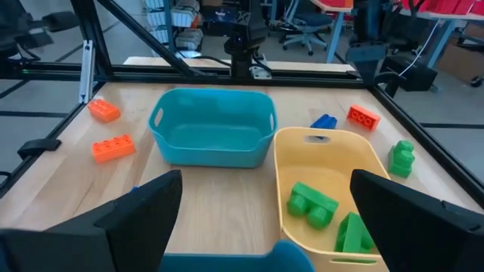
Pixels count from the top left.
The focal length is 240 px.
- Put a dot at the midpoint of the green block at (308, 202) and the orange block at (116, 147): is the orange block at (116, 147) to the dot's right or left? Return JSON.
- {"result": "left"}
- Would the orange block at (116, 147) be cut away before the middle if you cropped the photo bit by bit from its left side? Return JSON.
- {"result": "yes"}
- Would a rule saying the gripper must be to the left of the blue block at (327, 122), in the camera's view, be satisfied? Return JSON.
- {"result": "yes"}
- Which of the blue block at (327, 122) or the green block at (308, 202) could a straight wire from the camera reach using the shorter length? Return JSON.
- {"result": "the green block"}
